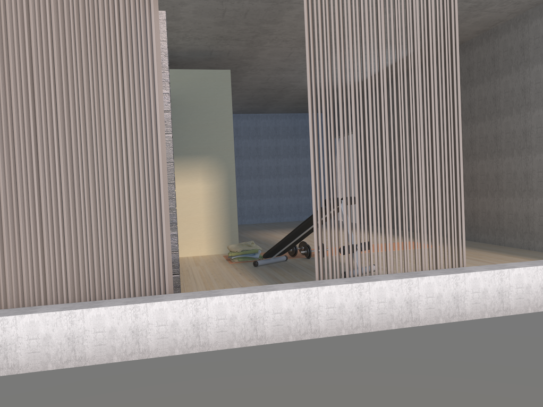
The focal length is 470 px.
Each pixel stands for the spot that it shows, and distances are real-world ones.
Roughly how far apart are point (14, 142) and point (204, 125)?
383 cm

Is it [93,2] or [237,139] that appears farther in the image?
[237,139]

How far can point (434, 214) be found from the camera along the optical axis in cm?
326

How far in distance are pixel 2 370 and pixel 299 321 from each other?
162cm

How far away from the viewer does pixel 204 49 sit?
20.7 feet

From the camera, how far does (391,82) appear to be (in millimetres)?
8644

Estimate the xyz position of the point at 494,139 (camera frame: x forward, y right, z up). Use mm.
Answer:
(6049, 2861, 822)

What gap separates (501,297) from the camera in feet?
10.2

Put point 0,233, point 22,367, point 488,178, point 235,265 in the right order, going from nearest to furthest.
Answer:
1. point 22,367
2. point 0,233
3. point 235,265
4. point 488,178

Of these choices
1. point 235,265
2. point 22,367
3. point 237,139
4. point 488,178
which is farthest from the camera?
point 237,139

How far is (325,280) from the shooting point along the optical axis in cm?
303

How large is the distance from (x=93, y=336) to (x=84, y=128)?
1180 millimetres

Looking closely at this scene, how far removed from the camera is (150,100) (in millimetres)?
2839

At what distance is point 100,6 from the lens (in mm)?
2731

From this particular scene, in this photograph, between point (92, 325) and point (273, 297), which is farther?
point (273, 297)

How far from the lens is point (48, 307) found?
2.61 metres

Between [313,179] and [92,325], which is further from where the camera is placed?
[313,179]

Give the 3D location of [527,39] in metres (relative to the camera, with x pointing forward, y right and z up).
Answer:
(5.41, 2.95, 1.88)

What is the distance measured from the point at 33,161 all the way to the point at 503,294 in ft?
9.99

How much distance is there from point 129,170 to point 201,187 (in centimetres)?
360

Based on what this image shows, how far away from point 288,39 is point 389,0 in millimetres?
1524

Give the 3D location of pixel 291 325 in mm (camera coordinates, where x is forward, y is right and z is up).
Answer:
(2809, 122, -727)

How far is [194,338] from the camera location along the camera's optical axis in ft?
8.81
